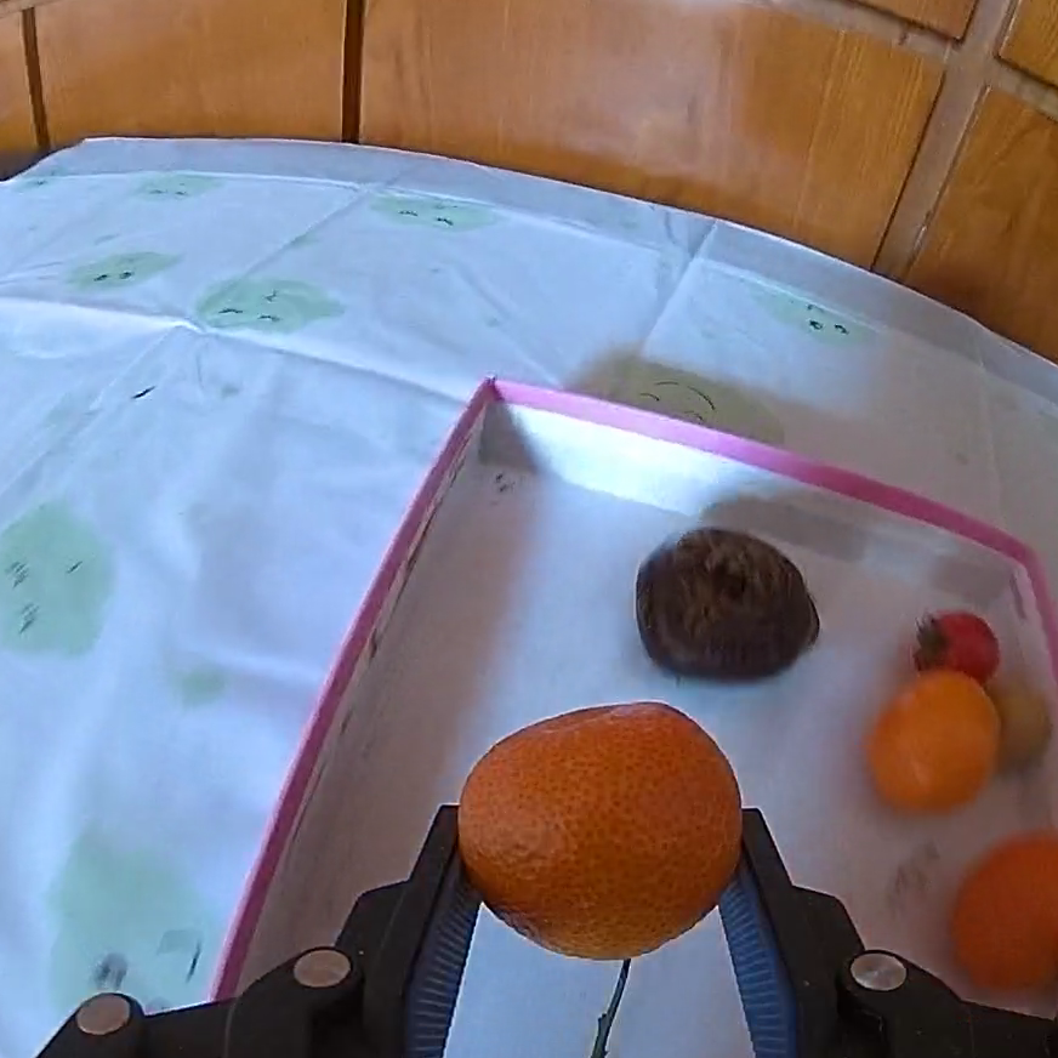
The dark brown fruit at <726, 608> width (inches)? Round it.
2
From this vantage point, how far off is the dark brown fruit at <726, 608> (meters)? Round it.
0.18
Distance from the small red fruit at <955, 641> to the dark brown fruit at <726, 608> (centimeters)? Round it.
7
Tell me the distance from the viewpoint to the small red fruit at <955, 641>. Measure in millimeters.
193
